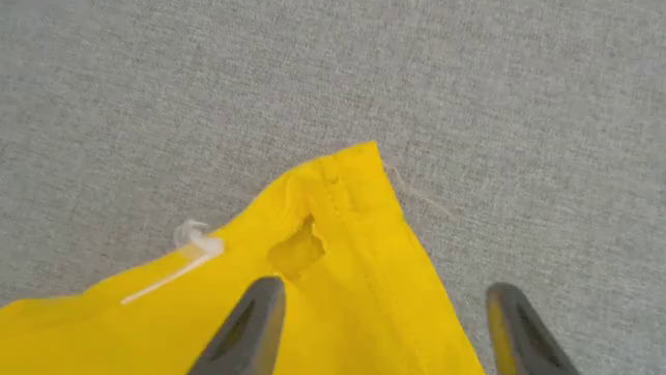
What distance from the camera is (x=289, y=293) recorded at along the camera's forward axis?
14.6 cm

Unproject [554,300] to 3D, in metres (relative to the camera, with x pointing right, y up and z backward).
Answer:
(0.064, -0.033, -0.141)

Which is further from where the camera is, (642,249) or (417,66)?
(417,66)

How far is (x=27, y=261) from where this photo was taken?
157 millimetres

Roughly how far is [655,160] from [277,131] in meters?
0.118

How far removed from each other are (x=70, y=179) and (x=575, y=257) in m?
0.155

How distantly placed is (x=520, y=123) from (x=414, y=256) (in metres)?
0.055

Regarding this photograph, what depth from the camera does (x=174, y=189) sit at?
6.32 inches

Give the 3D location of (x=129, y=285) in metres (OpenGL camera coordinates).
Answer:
(-0.060, -0.029, -0.152)

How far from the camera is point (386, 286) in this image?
142mm

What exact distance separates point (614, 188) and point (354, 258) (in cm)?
8.3

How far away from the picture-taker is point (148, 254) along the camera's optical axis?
15.4 cm

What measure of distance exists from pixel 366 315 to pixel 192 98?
8.9 cm

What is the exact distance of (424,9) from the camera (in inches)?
6.99

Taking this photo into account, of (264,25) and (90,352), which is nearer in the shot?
(90,352)

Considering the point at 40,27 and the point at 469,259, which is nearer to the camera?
the point at 469,259

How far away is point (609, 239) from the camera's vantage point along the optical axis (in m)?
0.146

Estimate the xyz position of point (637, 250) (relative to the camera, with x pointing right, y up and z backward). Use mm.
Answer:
(90, -18, -144)

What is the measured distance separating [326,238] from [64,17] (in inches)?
4.78

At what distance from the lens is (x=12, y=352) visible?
145 mm

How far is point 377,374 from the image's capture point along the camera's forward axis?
13.7cm
